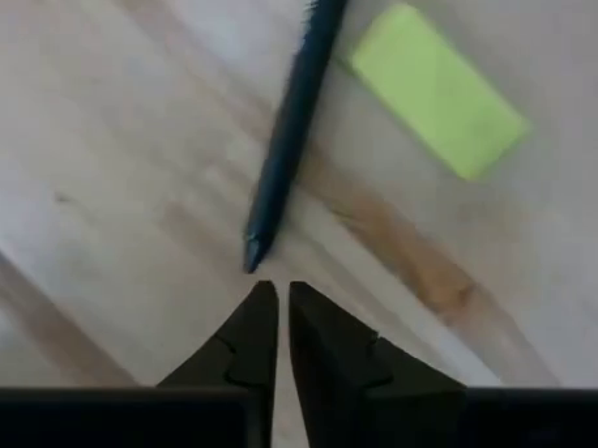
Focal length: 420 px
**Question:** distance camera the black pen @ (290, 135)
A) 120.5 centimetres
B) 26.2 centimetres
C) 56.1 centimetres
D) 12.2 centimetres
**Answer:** D

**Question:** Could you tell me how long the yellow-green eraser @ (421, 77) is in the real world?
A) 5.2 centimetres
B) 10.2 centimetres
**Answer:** A

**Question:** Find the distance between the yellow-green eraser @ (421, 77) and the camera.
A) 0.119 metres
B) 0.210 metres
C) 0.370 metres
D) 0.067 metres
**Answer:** A

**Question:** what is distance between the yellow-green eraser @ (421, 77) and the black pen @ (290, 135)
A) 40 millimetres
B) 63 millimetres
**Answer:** A

